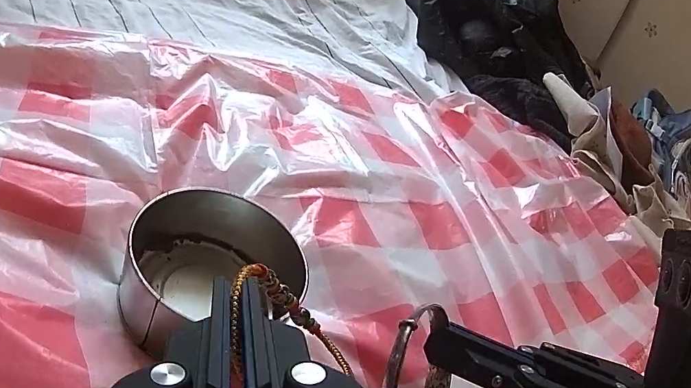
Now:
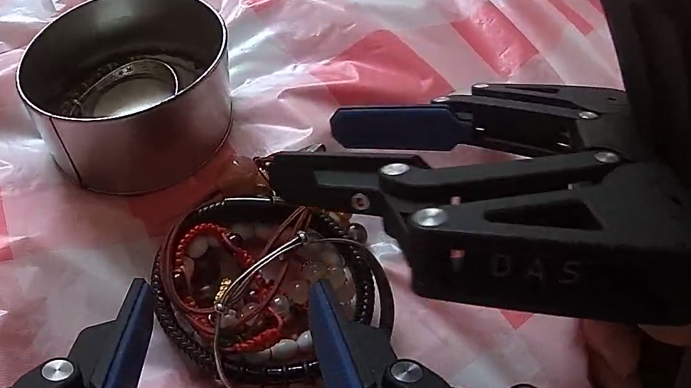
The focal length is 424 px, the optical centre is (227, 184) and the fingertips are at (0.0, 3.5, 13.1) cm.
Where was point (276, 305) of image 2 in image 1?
out of view
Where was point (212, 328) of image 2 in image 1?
out of view
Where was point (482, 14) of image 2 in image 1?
[483, 301]
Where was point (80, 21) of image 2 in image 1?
[188, 202]
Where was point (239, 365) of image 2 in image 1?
out of view
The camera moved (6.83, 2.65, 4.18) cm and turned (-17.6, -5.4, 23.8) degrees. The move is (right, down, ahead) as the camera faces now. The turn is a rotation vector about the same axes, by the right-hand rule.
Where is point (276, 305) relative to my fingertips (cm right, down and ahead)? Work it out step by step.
In image 1: out of view, so can't triangulate
Estimated depth: about 13.8 cm
Right of the camera: about 1.7 cm
Down from the camera: about 4.1 cm
Offset = (right, down, depth) - fingertips = (1.7, 4.1, 13.8) - (0.0, 3.5, 13.1) = (1.7, 0.6, 0.7) cm
If I closed now, would that point be between the fingertips? maybe
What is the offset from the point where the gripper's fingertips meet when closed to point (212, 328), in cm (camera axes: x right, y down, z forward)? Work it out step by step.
In image 1: out of view, so can't triangulate
Estimated depth: about 13.6 cm
Right of the camera: about -0.5 cm
Down from the camera: about 4.8 cm
Offset = (right, down, depth) - fingertips = (-0.5, 4.8, 13.6) - (0.0, 3.5, 13.1) = (-0.5, 1.3, 0.5) cm
If I closed now, would that point be between the fingertips? maybe
